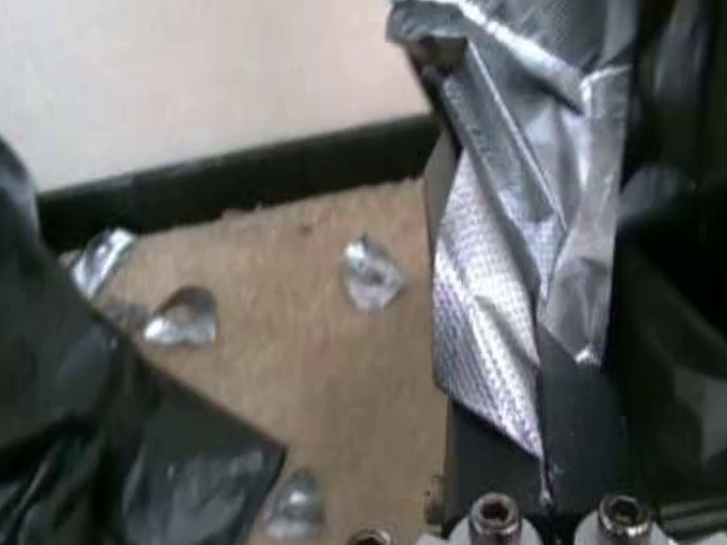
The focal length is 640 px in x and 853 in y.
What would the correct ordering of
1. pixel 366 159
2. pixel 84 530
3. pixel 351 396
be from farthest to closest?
pixel 366 159, pixel 351 396, pixel 84 530

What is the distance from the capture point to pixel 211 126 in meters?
0.58

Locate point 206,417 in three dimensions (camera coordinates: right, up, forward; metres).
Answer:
(-0.113, -0.081, 0.482)

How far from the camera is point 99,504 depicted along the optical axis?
0.44 metres

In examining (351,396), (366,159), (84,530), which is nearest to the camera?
(84,530)

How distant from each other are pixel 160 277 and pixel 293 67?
18.8 centimetres

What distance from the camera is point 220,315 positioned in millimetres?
569

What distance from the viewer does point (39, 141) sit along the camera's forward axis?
1.944 ft

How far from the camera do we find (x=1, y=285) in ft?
1.84

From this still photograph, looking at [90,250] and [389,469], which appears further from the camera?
[90,250]

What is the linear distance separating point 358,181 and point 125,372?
0.24m

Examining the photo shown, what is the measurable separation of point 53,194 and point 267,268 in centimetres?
19.9

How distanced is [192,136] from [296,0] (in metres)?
0.14

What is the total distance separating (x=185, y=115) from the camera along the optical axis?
22.78 inches

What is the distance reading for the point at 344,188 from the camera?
0.61m

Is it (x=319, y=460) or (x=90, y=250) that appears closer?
(x=319, y=460)

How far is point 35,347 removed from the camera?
51.5cm

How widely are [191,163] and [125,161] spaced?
56mm

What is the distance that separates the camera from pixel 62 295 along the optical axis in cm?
55.0

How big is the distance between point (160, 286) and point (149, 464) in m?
0.17

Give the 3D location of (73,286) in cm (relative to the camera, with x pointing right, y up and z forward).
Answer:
(-23.2, -1.0, 55.7)

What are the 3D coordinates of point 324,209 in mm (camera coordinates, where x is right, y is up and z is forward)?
(-33, 43, 609)

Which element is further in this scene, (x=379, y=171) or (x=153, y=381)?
(x=379, y=171)
